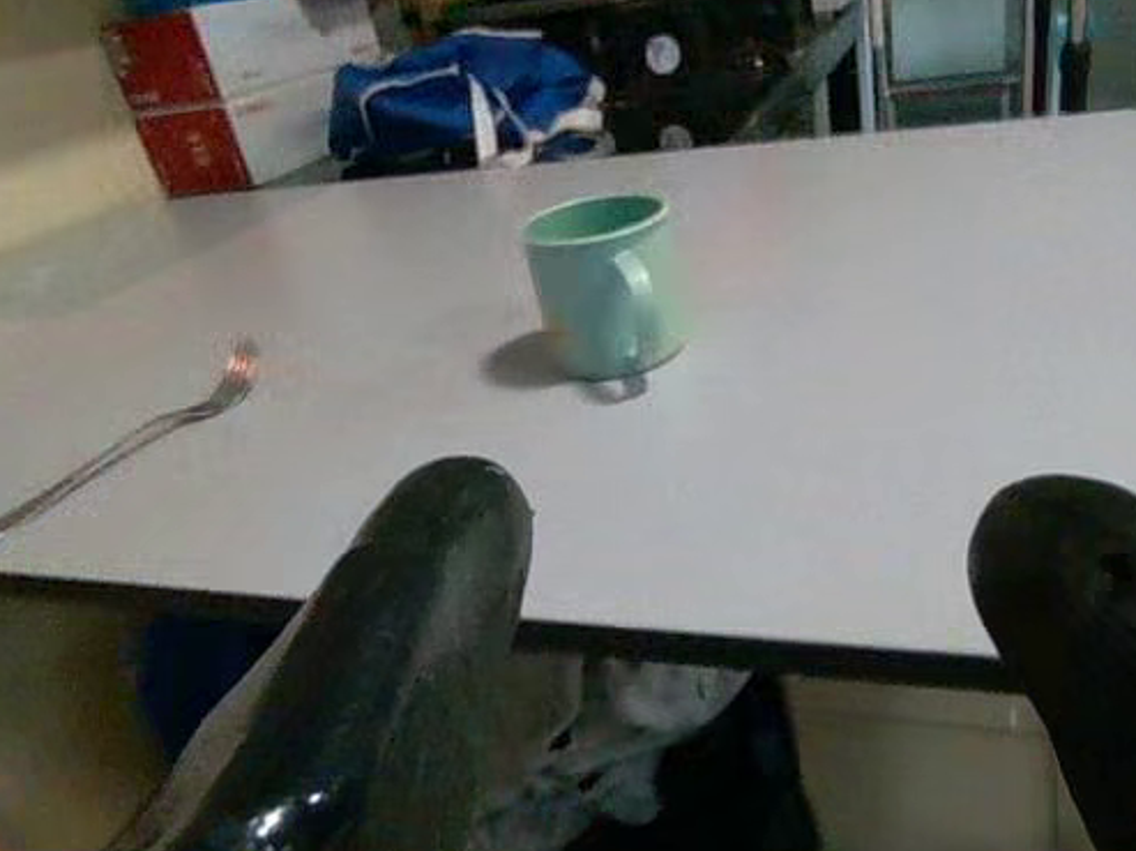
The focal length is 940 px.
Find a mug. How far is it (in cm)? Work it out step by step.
Location: (600, 252)
Edge pixels: (541, 299), (675, 276)
Span in the image = sqrt((675 - 541)**2 + (299 - 276)**2) = 136 px
True span ~ 6.8 cm
Distance from the camera = focal length * true span / span in the image = 940 * 6.8 / 136 = 47.0 cm
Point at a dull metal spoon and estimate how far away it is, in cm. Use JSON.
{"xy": [240, 367], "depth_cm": 54.0}
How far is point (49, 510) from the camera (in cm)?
43.8
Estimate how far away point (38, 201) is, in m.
1.008
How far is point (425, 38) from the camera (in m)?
1.353
